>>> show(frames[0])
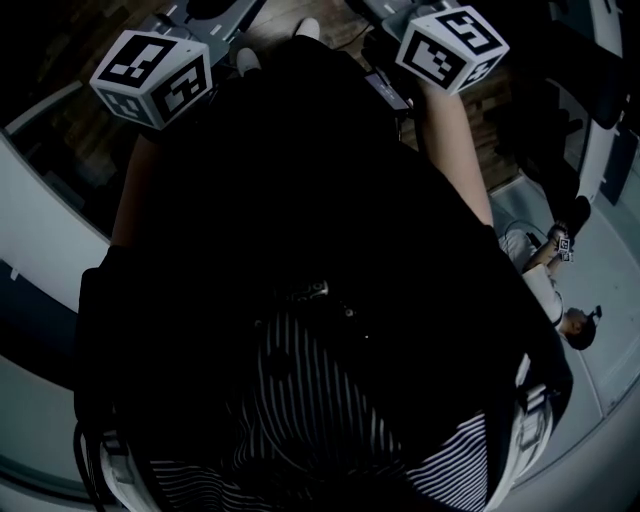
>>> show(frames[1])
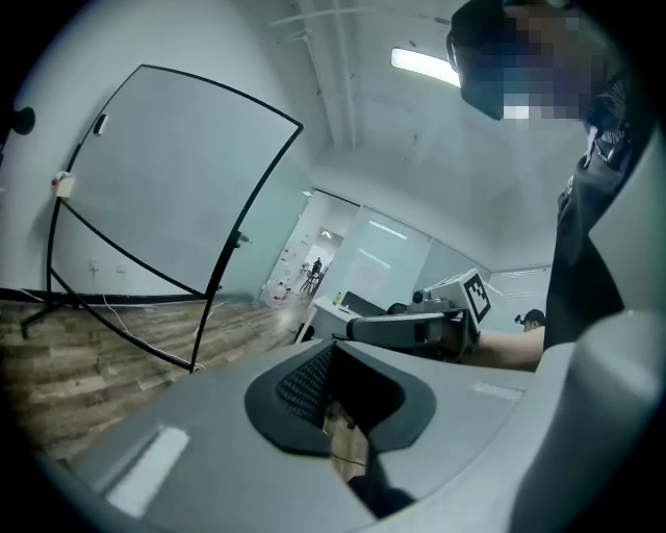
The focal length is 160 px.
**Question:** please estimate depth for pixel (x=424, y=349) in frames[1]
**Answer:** 0.15m

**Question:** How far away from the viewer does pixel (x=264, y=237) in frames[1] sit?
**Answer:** 2.58m

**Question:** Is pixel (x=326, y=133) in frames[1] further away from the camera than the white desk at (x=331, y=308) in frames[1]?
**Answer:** yes

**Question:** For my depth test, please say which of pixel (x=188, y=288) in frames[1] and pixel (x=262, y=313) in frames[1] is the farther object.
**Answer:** pixel (x=262, y=313) in frames[1]

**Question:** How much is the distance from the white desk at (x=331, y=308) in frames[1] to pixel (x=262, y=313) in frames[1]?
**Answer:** 1.40m

